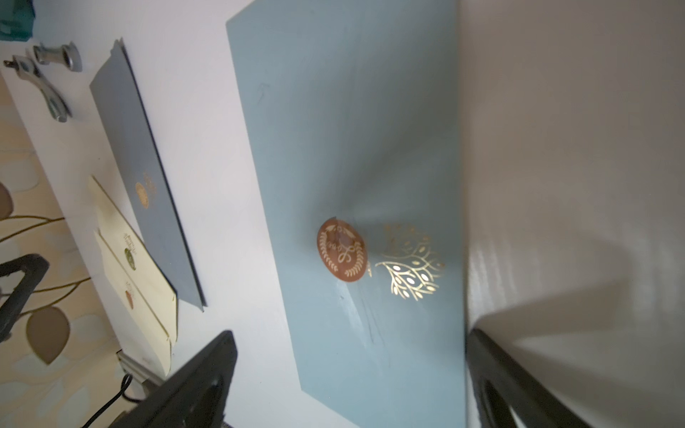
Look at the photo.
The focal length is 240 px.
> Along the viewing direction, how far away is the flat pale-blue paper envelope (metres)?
around 0.100m
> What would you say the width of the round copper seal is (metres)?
around 0.031m
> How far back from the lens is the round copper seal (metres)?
around 0.121m
